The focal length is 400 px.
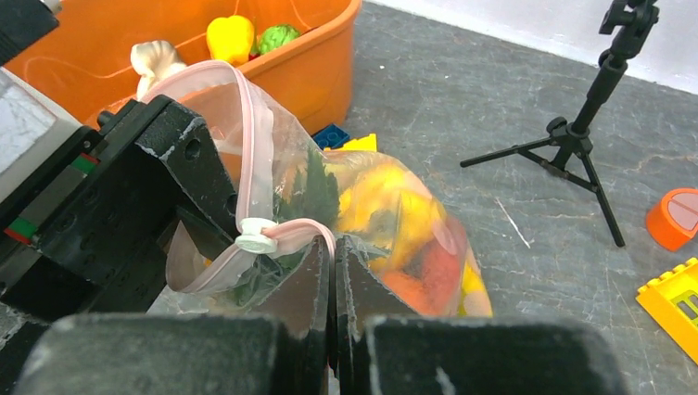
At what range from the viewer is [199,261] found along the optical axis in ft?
0.577

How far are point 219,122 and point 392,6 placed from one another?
2.021 feet

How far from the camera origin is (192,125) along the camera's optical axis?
127 millimetres

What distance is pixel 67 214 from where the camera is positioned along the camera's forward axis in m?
0.110

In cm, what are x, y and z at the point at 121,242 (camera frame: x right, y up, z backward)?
(-8.0, -1.6, -13.8)

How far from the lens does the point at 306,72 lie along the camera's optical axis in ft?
1.375

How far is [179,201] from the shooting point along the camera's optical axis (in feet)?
0.508

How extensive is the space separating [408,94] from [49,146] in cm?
51.4

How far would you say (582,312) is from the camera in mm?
387

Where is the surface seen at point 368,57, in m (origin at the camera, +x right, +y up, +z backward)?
(0.030, 0.220, -0.629)

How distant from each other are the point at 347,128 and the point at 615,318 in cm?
36.5

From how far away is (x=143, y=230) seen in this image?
146 mm

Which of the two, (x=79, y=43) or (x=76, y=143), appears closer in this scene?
(x=76, y=143)

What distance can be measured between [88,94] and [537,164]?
0.595 m

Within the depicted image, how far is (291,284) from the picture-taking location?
0.097m

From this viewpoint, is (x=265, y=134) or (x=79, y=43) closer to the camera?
(x=265, y=134)

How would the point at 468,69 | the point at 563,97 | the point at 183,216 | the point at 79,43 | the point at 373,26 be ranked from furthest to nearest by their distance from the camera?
the point at 373,26, the point at 468,69, the point at 563,97, the point at 79,43, the point at 183,216

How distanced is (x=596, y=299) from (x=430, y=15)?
51.1 cm

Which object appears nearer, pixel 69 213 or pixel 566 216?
pixel 69 213

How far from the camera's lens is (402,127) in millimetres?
538

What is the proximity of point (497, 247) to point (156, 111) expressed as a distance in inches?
15.12

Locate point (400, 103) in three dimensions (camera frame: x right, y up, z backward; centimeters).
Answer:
(7.3, 13.2, -56.4)

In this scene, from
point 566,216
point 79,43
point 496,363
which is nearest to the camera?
point 496,363
